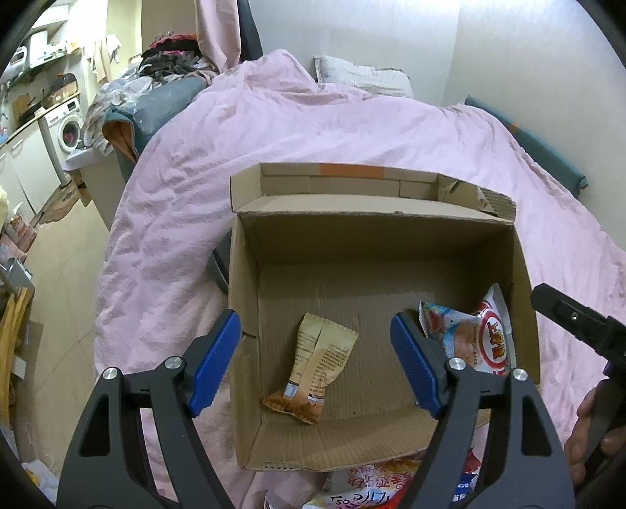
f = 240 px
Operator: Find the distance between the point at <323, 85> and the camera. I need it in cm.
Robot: 83.8 centimetres
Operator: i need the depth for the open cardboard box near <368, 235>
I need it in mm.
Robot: 208 millimetres
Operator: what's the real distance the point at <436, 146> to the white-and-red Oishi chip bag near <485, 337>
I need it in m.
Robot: 0.634 metres
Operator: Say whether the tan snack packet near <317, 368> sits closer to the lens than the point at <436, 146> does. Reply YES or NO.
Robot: YES
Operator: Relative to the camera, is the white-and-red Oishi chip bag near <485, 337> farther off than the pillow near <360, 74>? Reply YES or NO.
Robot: NO
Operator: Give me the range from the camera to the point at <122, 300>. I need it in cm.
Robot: 23.0 centimetres
